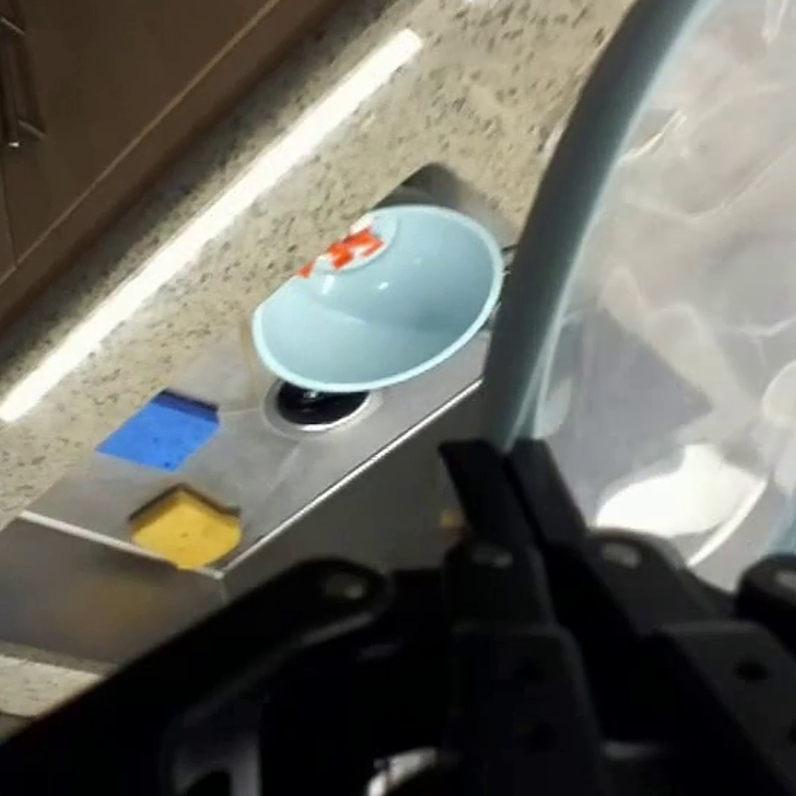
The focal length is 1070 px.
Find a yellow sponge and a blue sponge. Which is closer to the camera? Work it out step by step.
Yellow sponge: at (185, 529), depth ≈ 102.1 cm
Blue sponge: at (163, 430), depth ≈ 90.4 cm
Comparison: 90.4 < 102.1
Answer: blue sponge
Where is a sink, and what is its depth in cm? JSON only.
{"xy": [86, 602], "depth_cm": 95.8}
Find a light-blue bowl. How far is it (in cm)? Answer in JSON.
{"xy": [392, 305], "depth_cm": 82.8}
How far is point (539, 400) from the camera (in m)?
0.17
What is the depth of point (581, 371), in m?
0.19
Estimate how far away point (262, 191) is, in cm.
54.8
